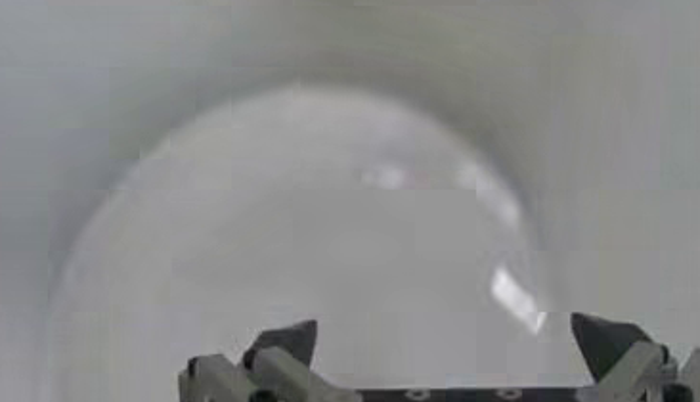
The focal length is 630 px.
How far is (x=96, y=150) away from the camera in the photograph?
1.253ft

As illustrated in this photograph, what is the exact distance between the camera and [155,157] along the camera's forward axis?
0.369 meters

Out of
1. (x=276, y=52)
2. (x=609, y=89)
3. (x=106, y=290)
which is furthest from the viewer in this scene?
(x=609, y=89)

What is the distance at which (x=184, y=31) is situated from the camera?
397 mm

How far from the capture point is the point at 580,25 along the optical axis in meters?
0.483

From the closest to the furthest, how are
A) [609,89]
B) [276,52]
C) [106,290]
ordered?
1. [106,290]
2. [276,52]
3. [609,89]

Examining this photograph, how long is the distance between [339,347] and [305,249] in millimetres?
68

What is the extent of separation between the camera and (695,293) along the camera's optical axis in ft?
1.667

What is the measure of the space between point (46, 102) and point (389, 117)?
0.201m

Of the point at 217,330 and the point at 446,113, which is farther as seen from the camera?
the point at 446,113

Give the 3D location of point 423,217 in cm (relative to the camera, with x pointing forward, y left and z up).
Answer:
(43.1, -5.1, -1.1)

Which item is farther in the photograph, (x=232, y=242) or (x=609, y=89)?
(x=609, y=89)

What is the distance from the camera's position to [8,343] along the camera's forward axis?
367 mm

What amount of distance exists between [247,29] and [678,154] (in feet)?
1.193

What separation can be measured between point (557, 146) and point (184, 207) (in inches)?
10.84

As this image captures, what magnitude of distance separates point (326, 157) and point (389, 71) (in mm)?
79

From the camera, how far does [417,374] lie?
430 mm

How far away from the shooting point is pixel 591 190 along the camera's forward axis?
1.578 ft

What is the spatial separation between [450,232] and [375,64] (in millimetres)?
127

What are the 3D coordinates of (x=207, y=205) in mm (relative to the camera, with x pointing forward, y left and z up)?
(392, 85, -3)

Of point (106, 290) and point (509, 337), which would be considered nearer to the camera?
point (106, 290)

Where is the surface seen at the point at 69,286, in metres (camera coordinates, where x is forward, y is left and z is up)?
(0.360, 0.150, -0.046)

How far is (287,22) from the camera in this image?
41.6 cm
